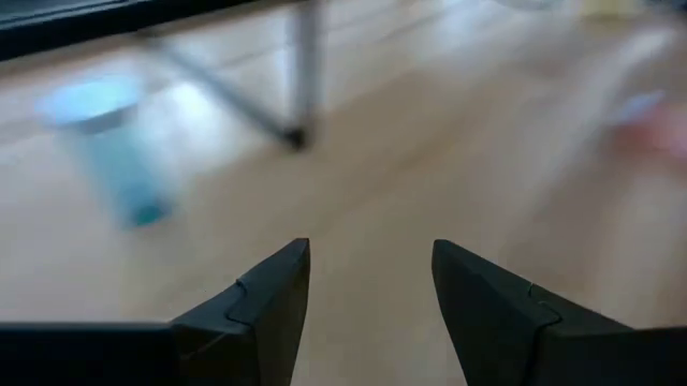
The distance separating the black shelf leg @ 304,65 from the fingertips is 20.6 centimetres.
The distance separating the green bottle @ 113,145 from the fingertips is 16.2 centimetres.
